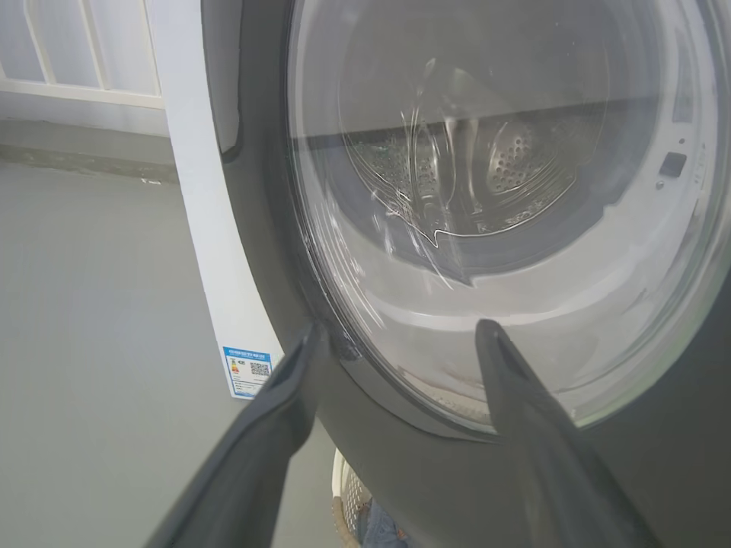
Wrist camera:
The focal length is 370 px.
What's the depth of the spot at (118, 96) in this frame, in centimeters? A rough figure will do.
Somewhere near 116 cm.
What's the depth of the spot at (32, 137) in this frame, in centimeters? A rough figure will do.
Somewhere near 123 cm.
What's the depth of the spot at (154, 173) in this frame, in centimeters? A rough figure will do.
Somewhere near 124 cm.
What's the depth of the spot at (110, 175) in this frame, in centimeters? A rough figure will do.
Somewhere near 126 cm.
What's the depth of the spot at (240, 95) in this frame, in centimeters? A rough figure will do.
Somewhere near 31 cm.
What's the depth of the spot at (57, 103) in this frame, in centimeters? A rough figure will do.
Somewhere near 125 cm.
